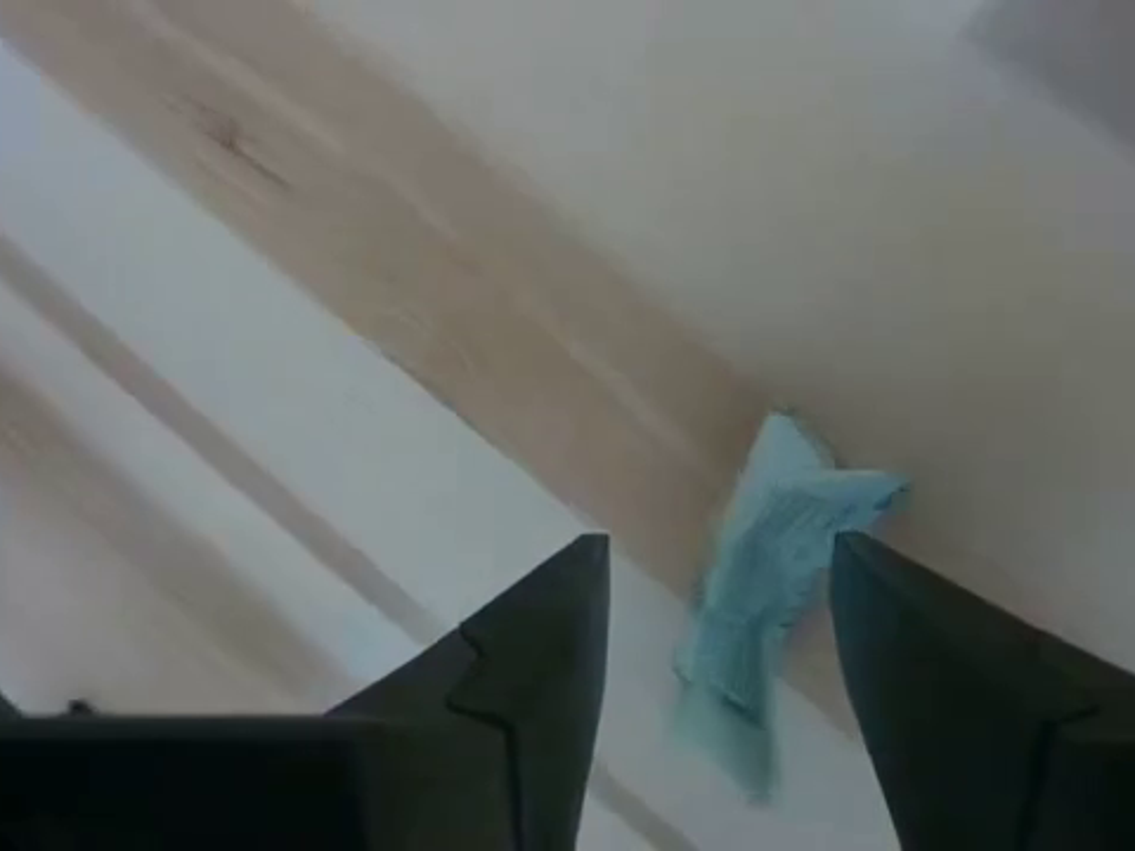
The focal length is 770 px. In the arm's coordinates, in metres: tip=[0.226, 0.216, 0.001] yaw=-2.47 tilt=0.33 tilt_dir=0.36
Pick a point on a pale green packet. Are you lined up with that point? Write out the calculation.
Pale green packet: at (769, 589)
Going straight down, the gripper lands at: (723, 555)
Gap right in the image ~ 0.006 m
Gap up in the image ~ -0.006 m
Image right, in the arm's axes = (cos(yaw), sin(yaw)) = (cos(-2.47), sin(-2.47)) = (-0.783, -0.622)
Image up, in the arm's axes = (-sin(yaw), cos(yaw)) = (0.622, -0.783)
Move = gap right * image right + gap up * image up = 0.006 * (-0.783, -0.622) + (-0.006) * (0.622, -0.783) = (-0.008, 0.001) m
Goal = tip + move = (0.226, 0.216) + (-0.008, 0.001) = (0.218, 0.217) m
Length of the move = sqrt((-0.008)**2 + 0.001**2) = 0.008 m
Lined up (within 0.02 m)? 0.008 < 0.02, so yes
